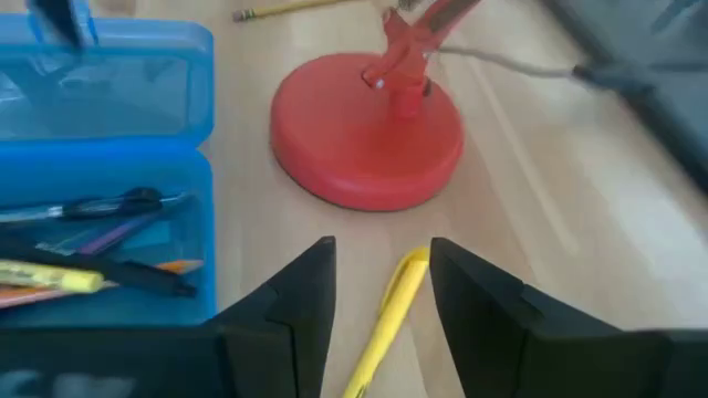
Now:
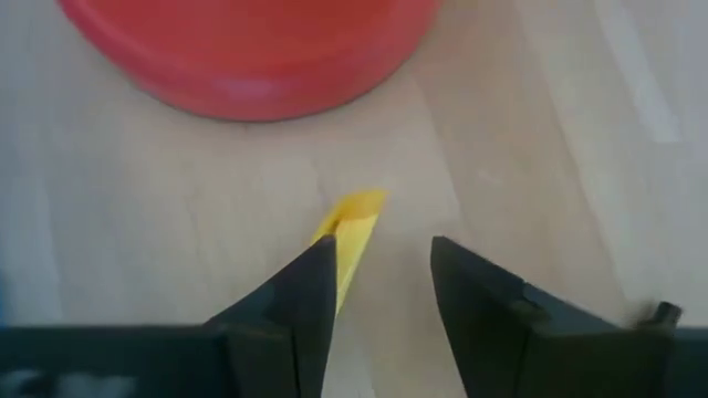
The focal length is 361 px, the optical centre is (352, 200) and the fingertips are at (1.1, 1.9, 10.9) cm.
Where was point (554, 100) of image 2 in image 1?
[513, 223]
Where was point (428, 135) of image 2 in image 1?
[448, 230]
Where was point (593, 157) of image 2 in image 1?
[536, 253]
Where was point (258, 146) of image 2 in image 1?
[358, 223]
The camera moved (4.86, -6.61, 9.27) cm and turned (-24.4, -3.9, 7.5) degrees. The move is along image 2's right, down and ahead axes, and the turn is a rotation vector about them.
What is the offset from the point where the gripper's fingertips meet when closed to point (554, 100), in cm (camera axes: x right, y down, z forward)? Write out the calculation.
In image 1: (513, 223)
Lens distortion: small
With the camera's turn undone = (513, 223) rotated by (24.4, 3.9, -7.5) degrees = (550, 35)
Disparity in y = 35 - 100 = -65 px
Pixels from centre = 35 - 200 = -165 px
Depth = (focal length * move down - pixels from centre * move ahead) / disparity = (361 * (-6.61) - (-165) * 9.27) / (-65) = (-2386.21 - (-1529.55)) / (-65) = -856.66 / (-65) = 13.2 cm
Right of the camera = (x - centre x) * depth / focal length = (554 - 352) * 13.2 / 361 = 7.4 cm
Down from the camera = (y - centre y) * depth / focal length = (100 - 200) * 13.2 / 361 = -3.7 cm
From the fingertips = (right, down, depth) - fingertips = (7.4, -3.7, 13.2) - (1.1, 1.9, 10.9) = (6.3, -5.6, 2.3) cm
Would closing now pinch that exact spot? no
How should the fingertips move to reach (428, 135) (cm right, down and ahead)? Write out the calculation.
In image 1: (448, 230)
Lens distortion: small
With the camera's turn undone = (448, 230) rotated by (24.4, 3.9, -7.5) degrees = (475, 54)
Disparity in y = 54 - 135 = -81 px
Pixels from centre = 54 - 200 = -146 px
Depth = (focal length * move down - pixels from centre * move ahead) / disparity = (361 * (-6.61) - (-146) * 9.27) / (-81) = (-2386.21 - (-1353.42)) / (-81) = -1032.79 / (-81) = 12.8 cm
Right of the camera = (x - centre x) * depth / focal length = (428 - 352) * 12.8 / 361 = 2.7 cm
Down from the camera = (y - centre y) * depth / focal length = (135 - 200) * 12.8 / 361 = -2.3 cm
From the fingertips = (right, down, depth) - fingertips = (2.7, -2.3, 12.8) - (1.1, 1.9, 10.9) = (1.6, -4.2, 1.9) cm
Would closing now pinch that exact spot? no
